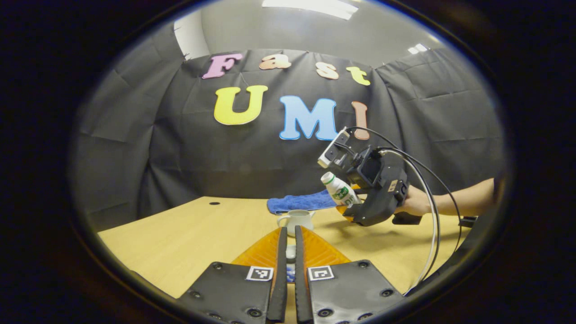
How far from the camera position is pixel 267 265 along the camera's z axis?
66 millimetres

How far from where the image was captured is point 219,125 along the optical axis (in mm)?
759

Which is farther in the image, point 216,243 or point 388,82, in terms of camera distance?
point 388,82

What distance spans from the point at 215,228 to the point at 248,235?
4.72 inches

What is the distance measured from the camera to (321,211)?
0.588 m

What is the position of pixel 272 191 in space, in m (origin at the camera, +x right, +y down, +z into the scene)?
(-0.110, 0.177, 0.830)

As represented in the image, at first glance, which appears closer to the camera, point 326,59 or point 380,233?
point 380,233

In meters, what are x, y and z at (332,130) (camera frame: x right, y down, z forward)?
(0.253, -0.241, 0.852)

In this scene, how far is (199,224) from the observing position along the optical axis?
1.278 feet

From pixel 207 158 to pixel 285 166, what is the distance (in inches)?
18.60

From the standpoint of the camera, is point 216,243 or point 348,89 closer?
point 216,243

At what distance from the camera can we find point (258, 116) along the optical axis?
794mm

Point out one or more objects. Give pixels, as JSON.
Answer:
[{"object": "small lid", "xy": [290, 253]}]

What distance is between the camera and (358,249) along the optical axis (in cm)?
26.3

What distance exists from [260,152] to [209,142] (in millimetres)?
324

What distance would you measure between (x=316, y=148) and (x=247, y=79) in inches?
27.80

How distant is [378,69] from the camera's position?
0.913m

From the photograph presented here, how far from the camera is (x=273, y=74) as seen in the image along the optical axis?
821mm
